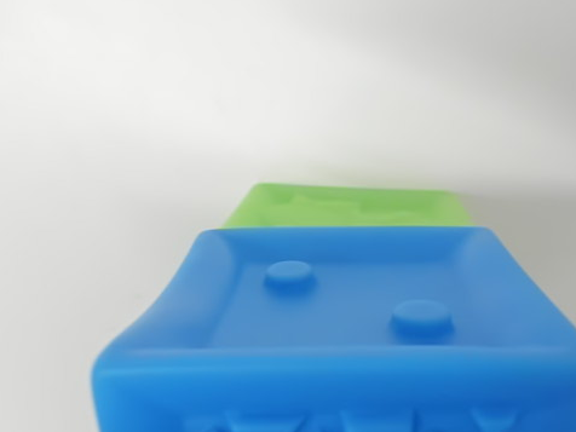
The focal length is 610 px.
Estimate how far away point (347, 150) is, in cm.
15.8
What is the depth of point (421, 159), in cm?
15.9
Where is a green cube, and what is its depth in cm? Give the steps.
Pixel: (270, 203)
Edges: (238, 205), (461, 204)
Size in the image = √((461 − 238)² + (205 − 204)²) = 223 px
Physical size ≈ 5.5 cm
Distance from the camera = focal length × physical size ÷ size in the image = 610 × 5.5 ÷ 223 = 15.0 cm
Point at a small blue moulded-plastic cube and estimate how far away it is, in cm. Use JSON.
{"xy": [318, 378], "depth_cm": 6.8}
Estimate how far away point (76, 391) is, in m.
0.179
